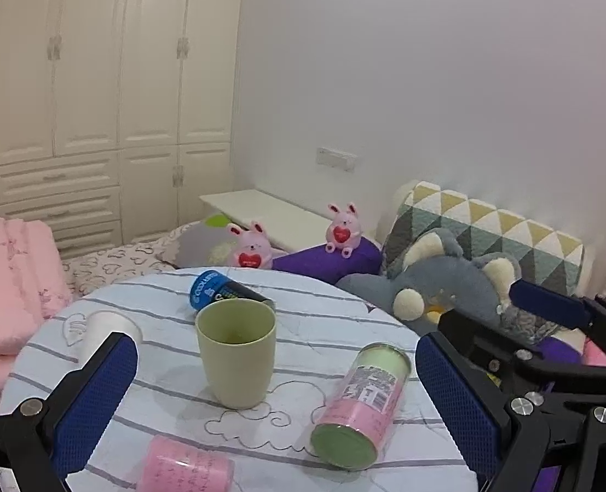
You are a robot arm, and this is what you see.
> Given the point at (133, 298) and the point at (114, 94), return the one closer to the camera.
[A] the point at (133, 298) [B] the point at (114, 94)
A
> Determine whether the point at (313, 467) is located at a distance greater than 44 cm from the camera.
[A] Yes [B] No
B
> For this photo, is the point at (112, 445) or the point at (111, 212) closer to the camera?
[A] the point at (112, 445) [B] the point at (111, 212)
A
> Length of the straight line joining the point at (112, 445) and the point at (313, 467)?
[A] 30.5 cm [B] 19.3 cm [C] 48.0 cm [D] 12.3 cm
B
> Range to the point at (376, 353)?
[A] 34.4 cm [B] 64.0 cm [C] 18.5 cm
A
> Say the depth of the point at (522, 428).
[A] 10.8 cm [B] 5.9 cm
B
